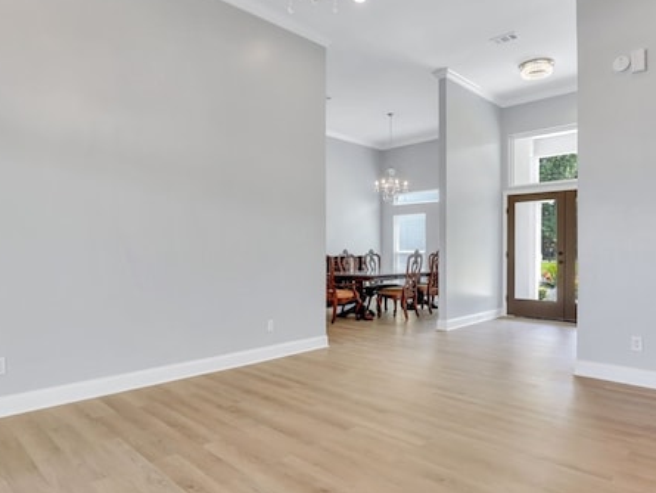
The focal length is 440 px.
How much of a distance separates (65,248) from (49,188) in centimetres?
44

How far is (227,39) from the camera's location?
4.24 m

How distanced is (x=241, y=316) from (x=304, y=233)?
119cm

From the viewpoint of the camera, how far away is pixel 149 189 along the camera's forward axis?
3678 mm

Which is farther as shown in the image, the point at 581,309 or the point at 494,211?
the point at 494,211

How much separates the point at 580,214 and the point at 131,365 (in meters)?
4.12

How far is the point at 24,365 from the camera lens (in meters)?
3.06

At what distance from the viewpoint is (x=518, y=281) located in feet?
24.4

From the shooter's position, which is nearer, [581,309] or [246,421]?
[246,421]

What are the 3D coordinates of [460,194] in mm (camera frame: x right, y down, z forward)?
(1980, -780, 6582)

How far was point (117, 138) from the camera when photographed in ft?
11.5

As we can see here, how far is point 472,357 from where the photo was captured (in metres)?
4.57

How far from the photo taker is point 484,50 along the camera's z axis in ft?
18.2

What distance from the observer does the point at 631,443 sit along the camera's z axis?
253 centimetres

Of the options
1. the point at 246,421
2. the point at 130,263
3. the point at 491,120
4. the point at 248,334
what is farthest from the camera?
the point at 491,120

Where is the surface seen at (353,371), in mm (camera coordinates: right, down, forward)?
(233, 1154, 4094)

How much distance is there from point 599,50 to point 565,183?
3.28 metres

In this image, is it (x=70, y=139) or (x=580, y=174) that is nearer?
(x=70, y=139)

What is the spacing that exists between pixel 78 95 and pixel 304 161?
229 centimetres

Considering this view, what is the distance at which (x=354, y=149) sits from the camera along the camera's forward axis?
9.99 metres

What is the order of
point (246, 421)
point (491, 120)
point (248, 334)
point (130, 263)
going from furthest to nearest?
1. point (491, 120)
2. point (248, 334)
3. point (130, 263)
4. point (246, 421)

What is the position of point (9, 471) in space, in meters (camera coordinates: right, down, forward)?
(-1.60, 1.13, 2.24)

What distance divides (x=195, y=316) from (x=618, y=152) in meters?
3.98
